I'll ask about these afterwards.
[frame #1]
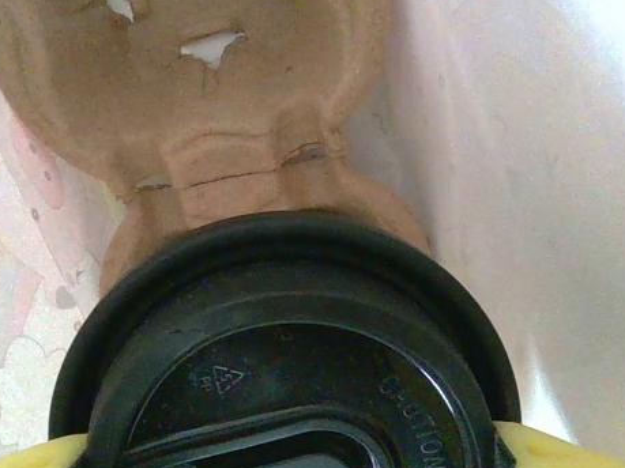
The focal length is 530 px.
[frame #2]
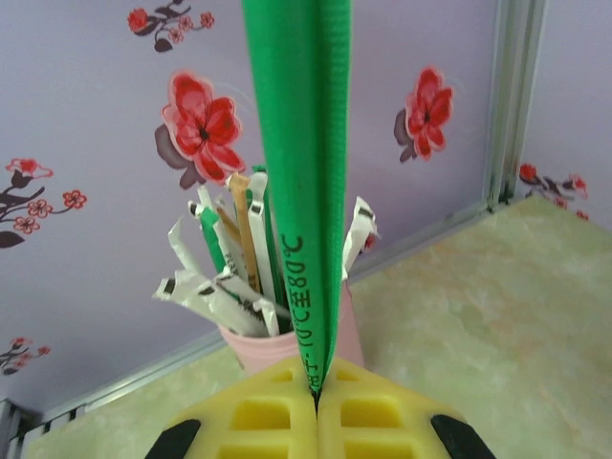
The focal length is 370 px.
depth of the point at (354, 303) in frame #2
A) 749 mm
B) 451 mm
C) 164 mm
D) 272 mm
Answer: B
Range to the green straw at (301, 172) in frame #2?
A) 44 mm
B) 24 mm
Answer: A
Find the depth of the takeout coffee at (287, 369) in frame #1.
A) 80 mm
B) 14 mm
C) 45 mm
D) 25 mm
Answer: A
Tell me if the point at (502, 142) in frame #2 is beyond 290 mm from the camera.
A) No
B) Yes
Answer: B
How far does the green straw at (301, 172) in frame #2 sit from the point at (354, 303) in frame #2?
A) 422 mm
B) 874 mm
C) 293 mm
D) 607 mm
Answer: A
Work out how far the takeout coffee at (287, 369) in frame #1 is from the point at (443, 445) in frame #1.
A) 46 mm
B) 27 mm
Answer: B
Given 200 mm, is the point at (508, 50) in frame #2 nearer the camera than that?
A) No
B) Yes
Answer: A
